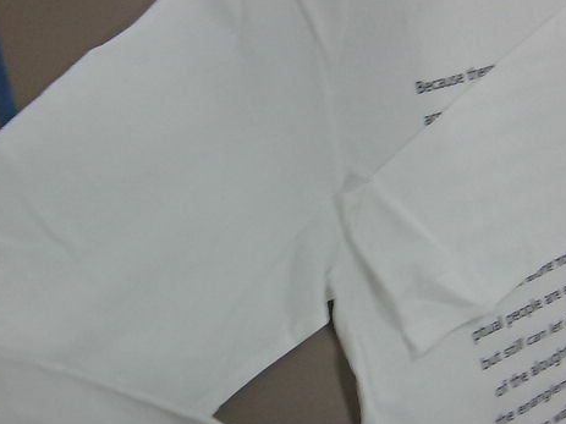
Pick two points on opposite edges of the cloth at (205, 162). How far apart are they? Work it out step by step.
True size ≈ 24.7 cm
Edge pixels: (101, 47), (371, 347)
Size in pixels = sqrt((371 - 101)^2 + (347 - 47)^2) = 404 px
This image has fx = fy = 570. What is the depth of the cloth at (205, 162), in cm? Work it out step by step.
Depth = focal length * true size / size in pixels = 570 * 24.7 / 404 = 34.8 cm
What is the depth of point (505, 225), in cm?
42.5
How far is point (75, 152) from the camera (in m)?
0.30
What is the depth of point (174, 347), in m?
0.32
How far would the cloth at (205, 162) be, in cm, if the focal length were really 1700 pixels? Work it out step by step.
Depth = focal length * true size / size in pixels = 1700 * 24.7 / 404 = 103.9 cm
